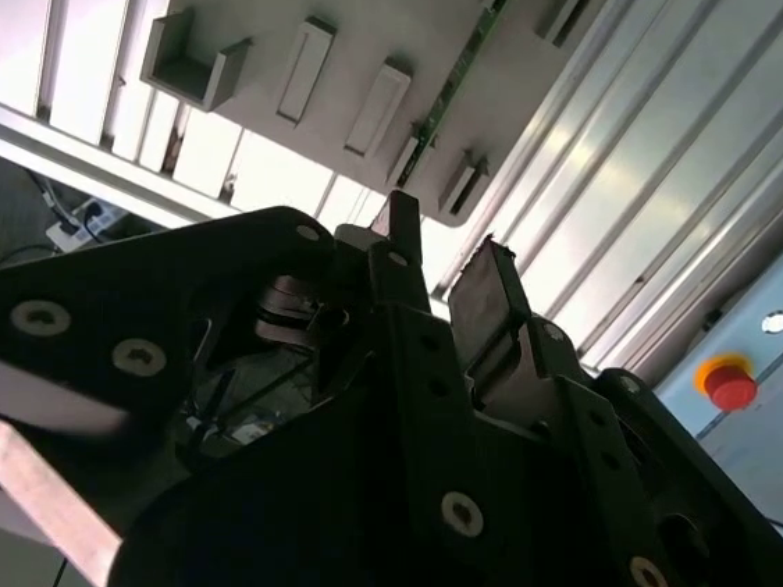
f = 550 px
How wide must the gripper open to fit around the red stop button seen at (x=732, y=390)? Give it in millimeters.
30mm
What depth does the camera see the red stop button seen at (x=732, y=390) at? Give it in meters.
0.350m
